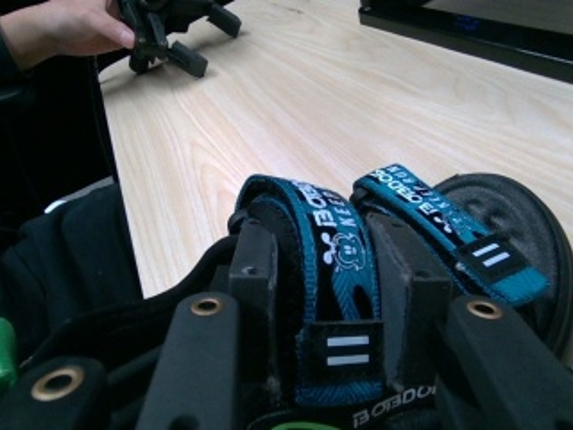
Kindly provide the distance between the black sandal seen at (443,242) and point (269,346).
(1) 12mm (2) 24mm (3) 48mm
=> 3
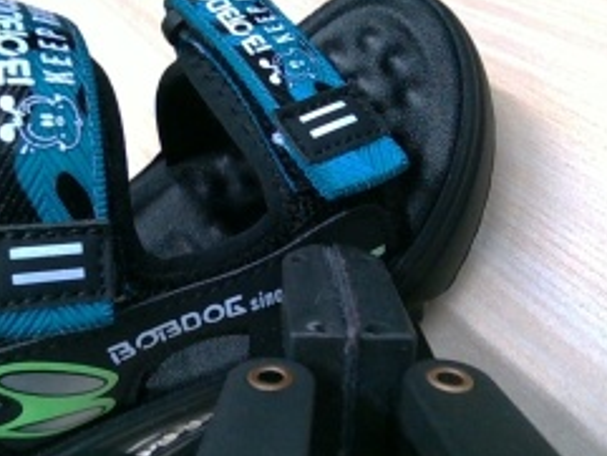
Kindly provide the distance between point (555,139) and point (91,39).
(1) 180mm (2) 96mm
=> 1
